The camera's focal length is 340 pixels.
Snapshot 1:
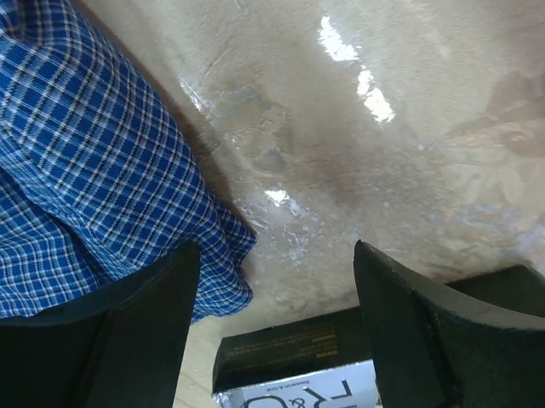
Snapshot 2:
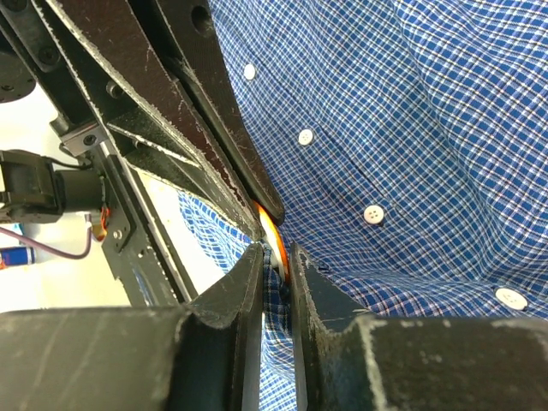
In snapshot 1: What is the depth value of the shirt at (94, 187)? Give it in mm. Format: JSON {"result_mm": 123}
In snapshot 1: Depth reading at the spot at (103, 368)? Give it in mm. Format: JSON {"result_mm": 69}
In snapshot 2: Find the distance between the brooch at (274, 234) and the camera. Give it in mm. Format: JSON {"result_mm": 132}
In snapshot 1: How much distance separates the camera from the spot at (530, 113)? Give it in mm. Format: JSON {"result_mm": 145}
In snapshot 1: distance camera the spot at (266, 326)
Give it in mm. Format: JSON {"result_mm": 210}
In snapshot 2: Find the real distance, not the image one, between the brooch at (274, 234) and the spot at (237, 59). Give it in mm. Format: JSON {"result_mm": 237}
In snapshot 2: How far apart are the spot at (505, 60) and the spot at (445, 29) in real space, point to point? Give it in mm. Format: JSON {"result_mm": 36}
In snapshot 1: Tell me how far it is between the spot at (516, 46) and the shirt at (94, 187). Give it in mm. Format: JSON {"result_mm": 173}
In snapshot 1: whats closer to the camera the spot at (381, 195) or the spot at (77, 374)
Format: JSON {"result": "spot at (77, 374)"}
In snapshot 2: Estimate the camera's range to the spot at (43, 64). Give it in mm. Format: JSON {"result_mm": 117}
